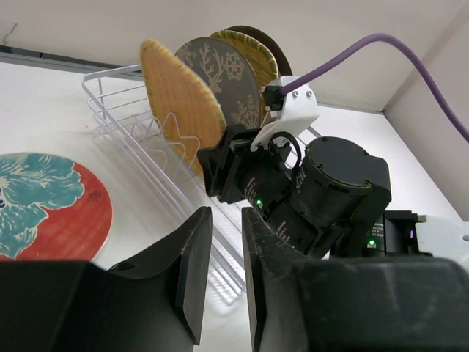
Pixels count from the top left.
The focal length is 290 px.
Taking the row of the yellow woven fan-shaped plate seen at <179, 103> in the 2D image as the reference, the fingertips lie below it.
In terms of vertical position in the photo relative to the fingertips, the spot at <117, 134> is further up.
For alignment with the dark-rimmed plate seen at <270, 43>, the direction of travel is right.
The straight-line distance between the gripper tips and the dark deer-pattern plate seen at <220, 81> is 0.34 m.
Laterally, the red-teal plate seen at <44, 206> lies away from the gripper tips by 0.26 m to the left.
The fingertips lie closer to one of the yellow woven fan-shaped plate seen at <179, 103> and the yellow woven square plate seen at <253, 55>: the yellow woven fan-shaped plate.
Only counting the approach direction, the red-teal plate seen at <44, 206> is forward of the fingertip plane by 0.14 m.
